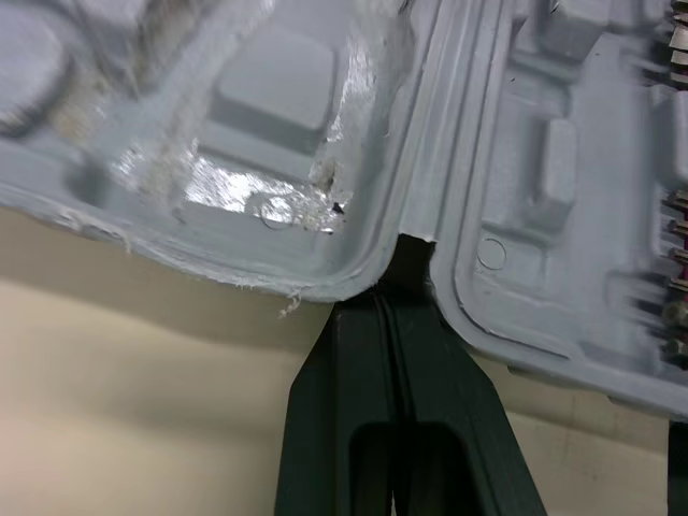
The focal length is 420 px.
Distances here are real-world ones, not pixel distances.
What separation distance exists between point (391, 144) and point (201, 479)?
8.3 centimetres

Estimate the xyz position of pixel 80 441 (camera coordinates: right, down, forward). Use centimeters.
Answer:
(-5.7, 4.0, 9.0)

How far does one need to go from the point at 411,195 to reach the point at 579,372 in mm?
48

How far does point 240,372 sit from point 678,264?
10.8cm

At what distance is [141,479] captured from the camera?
0.089 meters

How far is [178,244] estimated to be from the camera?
3.04 inches

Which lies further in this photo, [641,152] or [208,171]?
[641,152]

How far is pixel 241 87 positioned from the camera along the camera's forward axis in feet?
0.323

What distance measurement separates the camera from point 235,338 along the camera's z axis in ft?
0.314

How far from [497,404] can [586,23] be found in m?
0.112

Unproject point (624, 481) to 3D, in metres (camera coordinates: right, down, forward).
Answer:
(0.071, 0.056, 0.104)

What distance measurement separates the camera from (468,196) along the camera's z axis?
0.089 meters

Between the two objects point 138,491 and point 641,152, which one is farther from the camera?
point 641,152

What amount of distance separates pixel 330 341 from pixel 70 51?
83 millimetres

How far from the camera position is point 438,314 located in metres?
0.077

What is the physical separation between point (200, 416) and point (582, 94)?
5.10 inches

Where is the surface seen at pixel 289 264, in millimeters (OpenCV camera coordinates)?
(-11, 1, 86)

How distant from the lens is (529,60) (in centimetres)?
11.6

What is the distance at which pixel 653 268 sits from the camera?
10.2 centimetres

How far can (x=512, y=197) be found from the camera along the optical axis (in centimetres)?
9.9

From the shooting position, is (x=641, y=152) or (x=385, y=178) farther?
(x=641, y=152)
